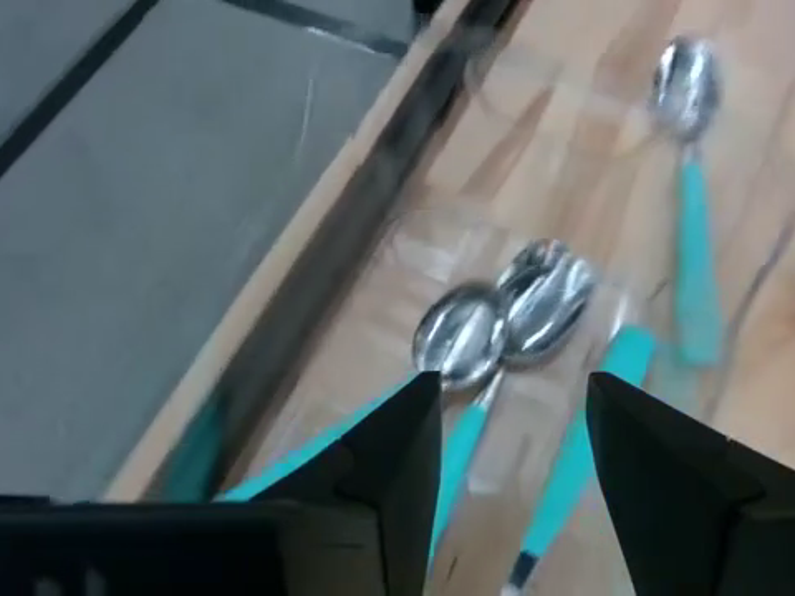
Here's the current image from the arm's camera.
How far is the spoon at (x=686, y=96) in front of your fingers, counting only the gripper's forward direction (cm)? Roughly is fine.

22 centimetres ahead.

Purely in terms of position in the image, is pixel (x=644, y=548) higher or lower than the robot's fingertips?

Pixel (x=644, y=548) is lower in the image.

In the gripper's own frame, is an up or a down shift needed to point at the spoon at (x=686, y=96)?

The gripper should go up.

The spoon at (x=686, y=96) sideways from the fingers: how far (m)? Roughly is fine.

0.11 metres to the right, roughly.

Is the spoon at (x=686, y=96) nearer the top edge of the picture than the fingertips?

Yes.

